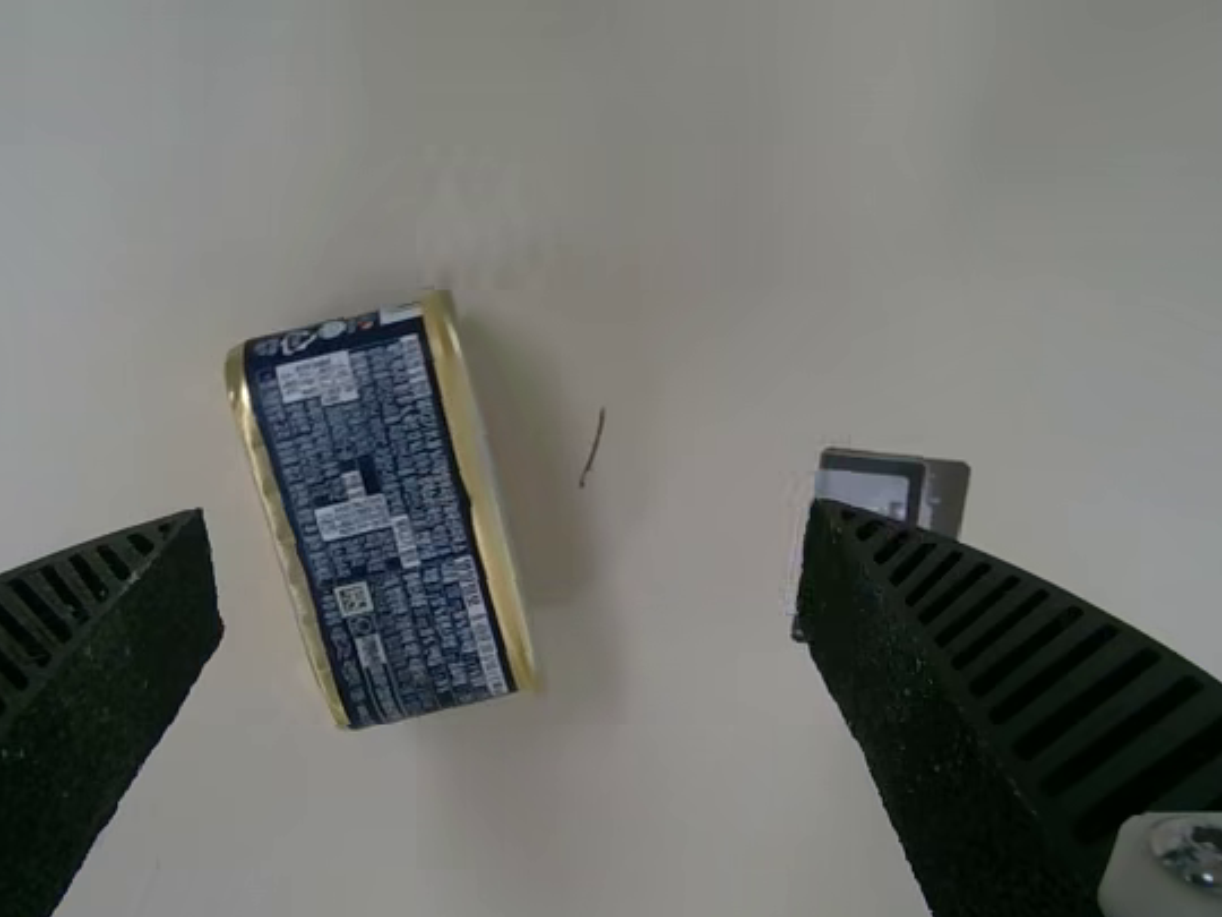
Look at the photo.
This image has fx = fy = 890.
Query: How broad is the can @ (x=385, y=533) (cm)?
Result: 4.8 cm
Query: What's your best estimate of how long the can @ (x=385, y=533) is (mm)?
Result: 91 mm
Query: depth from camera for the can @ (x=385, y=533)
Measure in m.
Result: 0.194 m
